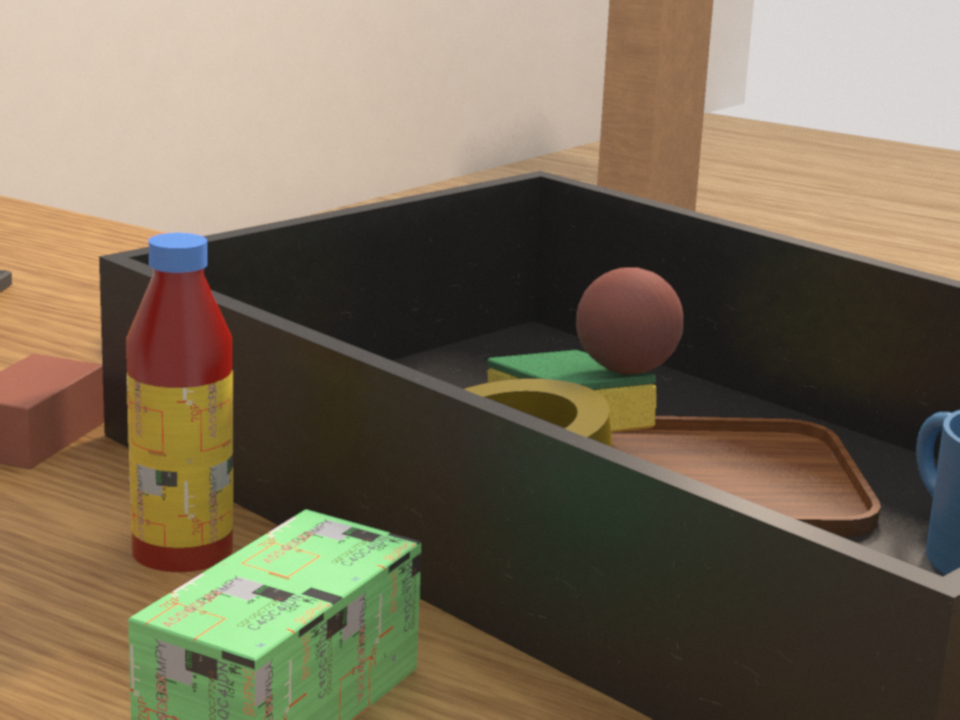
Query: The block at pixel (47, 407) and the bottle at pixel (180, 414): which of them is farther from the lens?
Result: the block
Query: Pixel (414, 127) and the box at pixel (282, 628): which of them is farther from the lens?
Result: pixel (414, 127)
Query: Pixel (310, 559) and the ball at pixel (629, 321): which of them is farther from the lens?
Result: the ball at pixel (629, 321)
Query: Pixel (829, 194) and pixel (19, 83): which of them is farther from the lens?
Result: pixel (829, 194)
Query: Pixel (379, 70) and pixel (760, 365): which of them is farther from the lens?
Result: pixel (379, 70)
Query: What's the camera's distance to pixel (641, 527)?
Result: 801 millimetres
